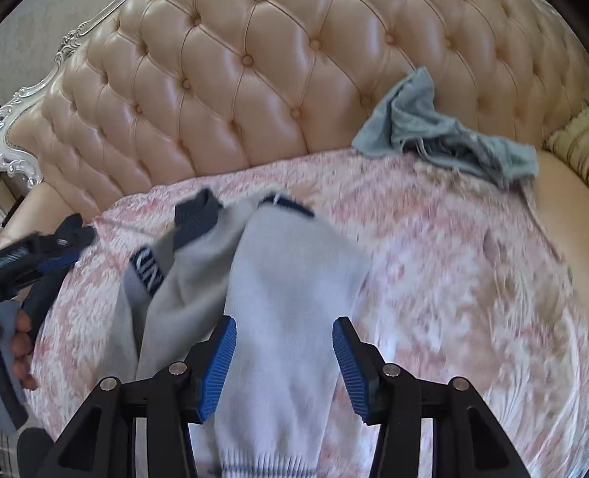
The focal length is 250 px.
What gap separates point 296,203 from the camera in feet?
0.83

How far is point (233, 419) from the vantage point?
12.1cm

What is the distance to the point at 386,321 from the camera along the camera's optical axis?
0.606 feet

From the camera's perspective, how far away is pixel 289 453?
11.3cm

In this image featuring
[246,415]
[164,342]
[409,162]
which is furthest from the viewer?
[409,162]

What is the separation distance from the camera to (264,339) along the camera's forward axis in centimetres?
15.9

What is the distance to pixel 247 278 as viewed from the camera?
0.18 m

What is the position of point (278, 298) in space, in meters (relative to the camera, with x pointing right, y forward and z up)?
(-0.012, 0.179, -0.044)

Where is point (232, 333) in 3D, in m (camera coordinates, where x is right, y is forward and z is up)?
(-0.029, 0.105, -0.044)

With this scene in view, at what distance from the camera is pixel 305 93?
40.0 centimetres

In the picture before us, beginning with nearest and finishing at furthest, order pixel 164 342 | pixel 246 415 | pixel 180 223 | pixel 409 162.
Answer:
pixel 246 415
pixel 164 342
pixel 180 223
pixel 409 162

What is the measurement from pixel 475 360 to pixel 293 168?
1.276ft

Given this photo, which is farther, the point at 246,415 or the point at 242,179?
the point at 242,179

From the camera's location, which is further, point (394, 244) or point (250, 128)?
point (250, 128)

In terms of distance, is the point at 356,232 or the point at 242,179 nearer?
the point at 356,232

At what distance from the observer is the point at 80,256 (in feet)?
1.27

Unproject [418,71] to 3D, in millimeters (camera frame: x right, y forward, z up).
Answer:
(220, 315, 296)

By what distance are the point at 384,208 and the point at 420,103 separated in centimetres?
24.6

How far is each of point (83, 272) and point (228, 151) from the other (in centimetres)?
39.3

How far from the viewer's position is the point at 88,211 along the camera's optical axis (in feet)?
1.91

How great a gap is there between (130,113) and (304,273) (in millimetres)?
543

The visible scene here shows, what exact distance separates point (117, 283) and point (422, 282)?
0.39 m

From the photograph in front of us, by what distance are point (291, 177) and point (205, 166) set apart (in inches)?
9.52
